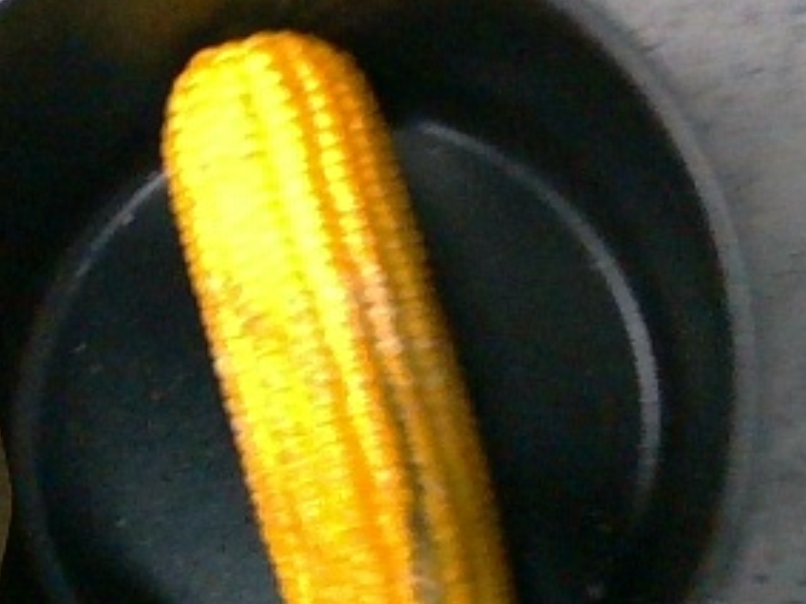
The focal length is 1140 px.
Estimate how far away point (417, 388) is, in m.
0.220
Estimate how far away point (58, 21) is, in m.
0.223
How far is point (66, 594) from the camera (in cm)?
25.9
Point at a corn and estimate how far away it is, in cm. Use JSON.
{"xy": [348, 411], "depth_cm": 21.6}
